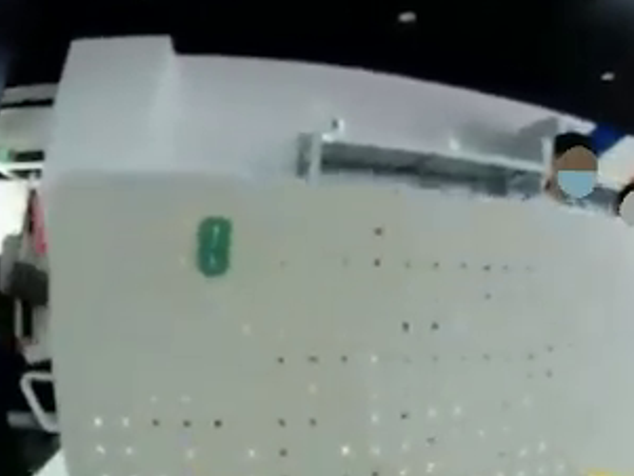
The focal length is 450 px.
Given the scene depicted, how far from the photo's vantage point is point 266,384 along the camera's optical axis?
33.5 cm

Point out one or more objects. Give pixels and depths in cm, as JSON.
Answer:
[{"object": "small green tag", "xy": [213, 247], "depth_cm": 33.7}]

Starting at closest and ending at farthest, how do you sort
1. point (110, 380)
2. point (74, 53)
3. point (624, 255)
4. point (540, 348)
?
point (110, 380)
point (540, 348)
point (624, 255)
point (74, 53)

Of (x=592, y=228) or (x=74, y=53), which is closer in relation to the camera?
(x=592, y=228)

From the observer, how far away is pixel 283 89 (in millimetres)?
2914

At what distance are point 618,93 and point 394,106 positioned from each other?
1806mm

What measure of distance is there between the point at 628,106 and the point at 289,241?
3.796 meters

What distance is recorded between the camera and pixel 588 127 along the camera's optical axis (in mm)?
3303

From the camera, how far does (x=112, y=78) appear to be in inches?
104.89

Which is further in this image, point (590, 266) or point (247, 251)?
point (590, 266)

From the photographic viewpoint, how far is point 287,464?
0.330 metres

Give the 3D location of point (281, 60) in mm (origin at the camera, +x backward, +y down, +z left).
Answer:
(-2937, -1223, 290)

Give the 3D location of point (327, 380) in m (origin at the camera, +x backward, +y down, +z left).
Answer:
(-0.343, 0.112, -0.006)

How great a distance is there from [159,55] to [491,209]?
2932 mm

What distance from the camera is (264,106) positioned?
2.885m

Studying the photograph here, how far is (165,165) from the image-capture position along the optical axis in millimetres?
2675

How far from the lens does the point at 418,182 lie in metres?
2.905

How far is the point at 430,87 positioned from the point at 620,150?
76.22 inches
